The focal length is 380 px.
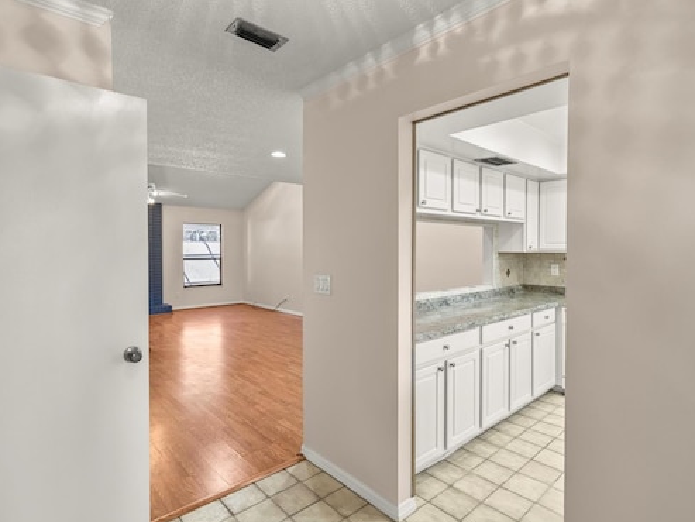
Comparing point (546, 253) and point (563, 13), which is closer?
point (563, 13)

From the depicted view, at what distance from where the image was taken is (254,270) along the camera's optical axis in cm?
943

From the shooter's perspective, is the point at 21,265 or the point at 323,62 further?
the point at 323,62

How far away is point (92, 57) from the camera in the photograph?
5.47ft

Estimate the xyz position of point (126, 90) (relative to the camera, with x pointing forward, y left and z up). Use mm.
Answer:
(2491, 1384, 1074)

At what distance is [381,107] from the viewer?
193 centimetres

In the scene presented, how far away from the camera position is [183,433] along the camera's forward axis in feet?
9.62

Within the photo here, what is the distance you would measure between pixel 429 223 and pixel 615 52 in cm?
217

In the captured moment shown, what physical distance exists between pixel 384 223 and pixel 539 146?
2070mm

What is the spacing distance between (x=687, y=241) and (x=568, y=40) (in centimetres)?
76

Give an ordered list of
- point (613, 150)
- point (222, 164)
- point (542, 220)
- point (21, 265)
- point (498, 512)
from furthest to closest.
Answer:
point (222, 164) → point (542, 220) → point (498, 512) → point (21, 265) → point (613, 150)

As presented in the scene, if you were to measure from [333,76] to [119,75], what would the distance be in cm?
122

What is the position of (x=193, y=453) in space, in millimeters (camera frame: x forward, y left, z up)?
(2651, 1014, -1284)

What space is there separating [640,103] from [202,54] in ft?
6.40

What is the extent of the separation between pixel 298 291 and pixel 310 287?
5632mm

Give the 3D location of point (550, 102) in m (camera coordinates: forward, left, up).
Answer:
(1.88, -1.06, 0.82)

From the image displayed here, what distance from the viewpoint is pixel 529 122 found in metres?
3.01

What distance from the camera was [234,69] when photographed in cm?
216

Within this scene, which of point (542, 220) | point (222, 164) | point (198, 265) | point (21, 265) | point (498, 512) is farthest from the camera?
point (198, 265)

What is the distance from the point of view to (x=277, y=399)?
3.56 metres

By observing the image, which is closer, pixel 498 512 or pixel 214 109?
pixel 498 512

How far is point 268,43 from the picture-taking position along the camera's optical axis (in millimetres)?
1852

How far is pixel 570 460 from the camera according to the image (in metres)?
1.28
